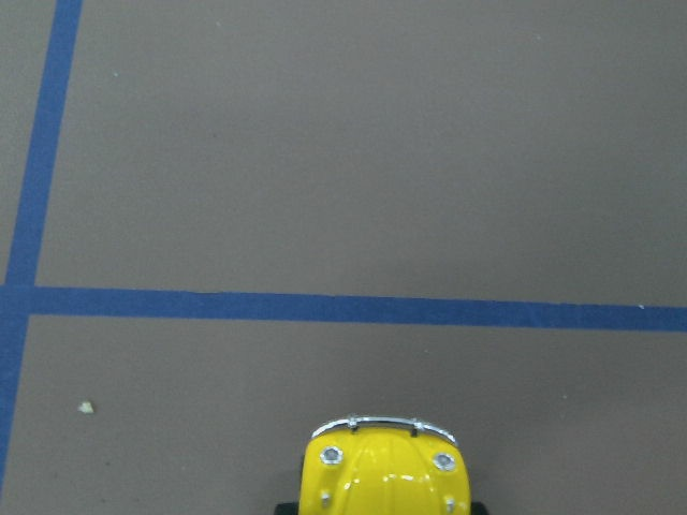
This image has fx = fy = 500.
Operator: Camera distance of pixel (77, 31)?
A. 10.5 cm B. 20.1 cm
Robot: B
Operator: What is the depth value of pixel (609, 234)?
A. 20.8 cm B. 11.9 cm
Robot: A
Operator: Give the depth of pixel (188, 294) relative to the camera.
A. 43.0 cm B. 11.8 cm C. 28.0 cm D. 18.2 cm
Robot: D
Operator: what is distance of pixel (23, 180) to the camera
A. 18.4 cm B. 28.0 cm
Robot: A
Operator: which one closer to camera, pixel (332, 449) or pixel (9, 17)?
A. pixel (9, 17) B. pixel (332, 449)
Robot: B
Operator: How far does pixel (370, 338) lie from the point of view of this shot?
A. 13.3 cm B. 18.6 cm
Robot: B
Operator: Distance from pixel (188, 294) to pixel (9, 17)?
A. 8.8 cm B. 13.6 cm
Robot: B
